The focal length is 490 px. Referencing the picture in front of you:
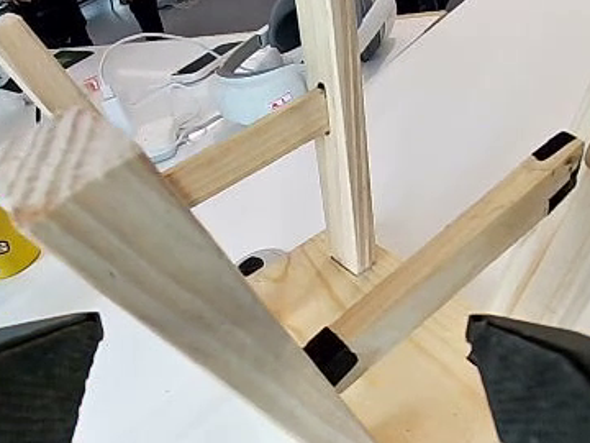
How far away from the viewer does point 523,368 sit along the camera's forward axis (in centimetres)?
7.8

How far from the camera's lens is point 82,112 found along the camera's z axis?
88 millimetres

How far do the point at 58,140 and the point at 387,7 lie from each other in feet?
2.302

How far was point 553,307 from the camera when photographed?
0.706 feet

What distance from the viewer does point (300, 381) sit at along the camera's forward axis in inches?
4.75

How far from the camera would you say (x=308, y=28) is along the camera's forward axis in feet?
0.795

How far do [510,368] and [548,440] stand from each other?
0.047 ft

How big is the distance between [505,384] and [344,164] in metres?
0.181

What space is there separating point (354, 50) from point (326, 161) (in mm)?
54

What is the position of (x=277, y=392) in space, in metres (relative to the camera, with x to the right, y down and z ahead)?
(-0.004, 0.042, 0.116)

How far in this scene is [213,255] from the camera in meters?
0.089

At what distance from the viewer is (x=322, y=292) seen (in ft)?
1.089

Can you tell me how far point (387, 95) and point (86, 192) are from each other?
0.591 meters

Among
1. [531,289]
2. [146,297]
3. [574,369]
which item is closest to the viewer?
[574,369]

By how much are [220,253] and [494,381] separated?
5.5 cm

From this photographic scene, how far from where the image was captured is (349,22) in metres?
0.234

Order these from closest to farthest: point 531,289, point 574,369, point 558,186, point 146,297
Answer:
point 574,369 → point 146,297 → point 558,186 → point 531,289

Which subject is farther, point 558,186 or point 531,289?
point 531,289

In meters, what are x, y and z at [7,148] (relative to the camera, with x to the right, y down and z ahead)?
(-0.049, -0.012, 0.086)

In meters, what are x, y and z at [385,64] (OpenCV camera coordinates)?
(0.121, -0.205, 0.707)

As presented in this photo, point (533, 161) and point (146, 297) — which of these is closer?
point (146, 297)

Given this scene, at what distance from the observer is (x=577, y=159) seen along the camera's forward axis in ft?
0.605
